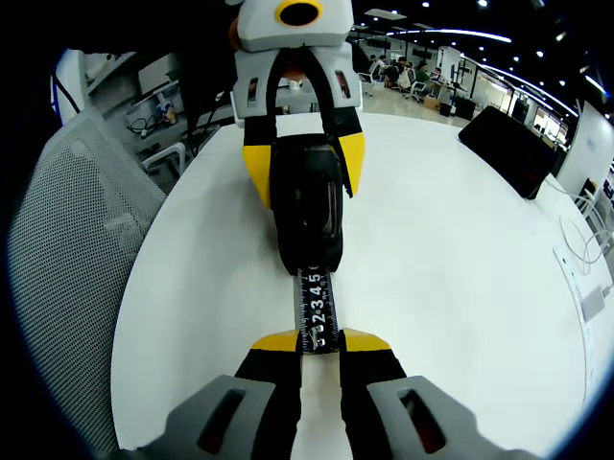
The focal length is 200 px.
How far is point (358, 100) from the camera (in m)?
0.125
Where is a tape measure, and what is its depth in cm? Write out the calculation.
Position in the image: (317, 302)
Endpoints: (299, 311), (334, 308)
Size in the image = √((334 − 299)² + (311 − 308)²) = 35 px
Physical size ≈ 2.3 cm
Distance = focal length × physical size / size in the image = 200 × 2.3 / 35 = 13.1 cm
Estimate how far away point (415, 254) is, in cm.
16.0
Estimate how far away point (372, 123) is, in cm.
36.6
